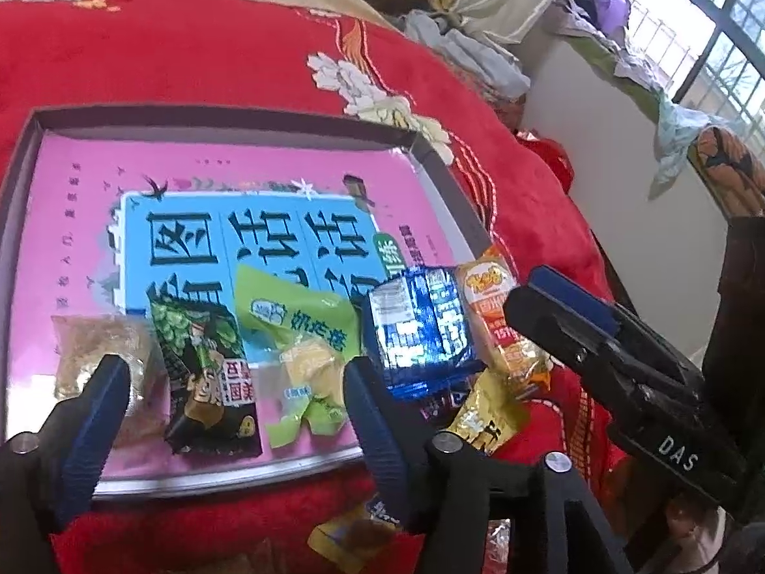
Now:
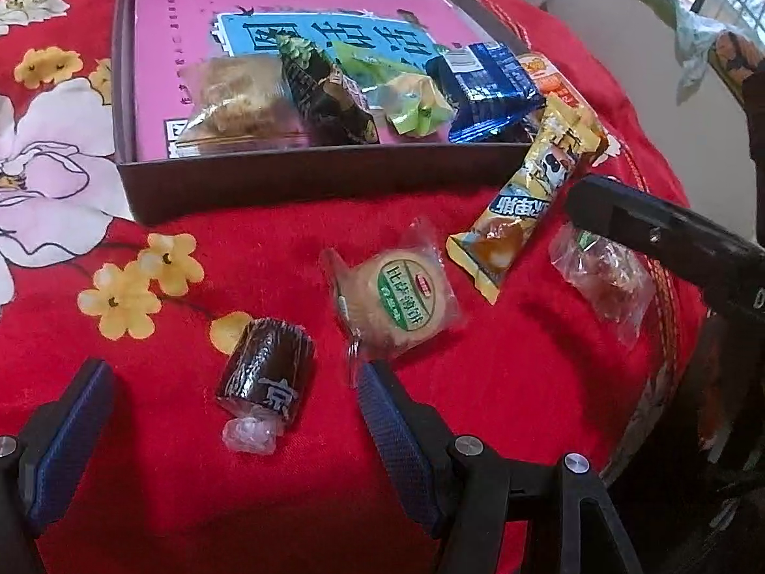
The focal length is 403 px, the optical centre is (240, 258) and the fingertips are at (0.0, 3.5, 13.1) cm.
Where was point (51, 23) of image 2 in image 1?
out of view
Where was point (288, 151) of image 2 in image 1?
[130, 489]
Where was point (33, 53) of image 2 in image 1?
out of view
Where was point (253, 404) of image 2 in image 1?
out of view
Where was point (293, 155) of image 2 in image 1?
[134, 495]
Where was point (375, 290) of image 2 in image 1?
out of view
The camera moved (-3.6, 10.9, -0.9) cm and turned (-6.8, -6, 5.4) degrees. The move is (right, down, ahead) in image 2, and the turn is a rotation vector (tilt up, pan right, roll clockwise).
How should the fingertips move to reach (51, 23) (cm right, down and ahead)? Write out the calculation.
Match in image 1: out of view, so can't triangulate
Depth by eye ~ 21.3 cm
Right of the camera ~ -12.5 cm
Down from the camera ~ -15.6 cm
Offset = (right, down, depth) - fingertips = (-12.5, -15.6, 21.3) - (0.0, 3.5, 13.1) = (-12.5, -19.1, 8.2) cm
Is that point where the fingertips would close? no
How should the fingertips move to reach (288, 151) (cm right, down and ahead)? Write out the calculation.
Match in image 1: (130, 489)
Lens distortion: too large to triangulate
Depth by eye ~ 14.0 cm
Right of the camera = (x - centre x) * depth / focal length = (288 - 240) * 14.0 / 403 = 1.7 cm
Down from the camera = (y - centre y) * depth / focal length = (151 - 258) * 14.0 / 403 = -3.7 cm
Offset = (right, down, depth) - fingertips = (1.7, -3.7, 14.0) - (0.0, 3.5, 13.1) = (1.7, -7.2, 0.9) cm
Is that point where the fingertips would close? no
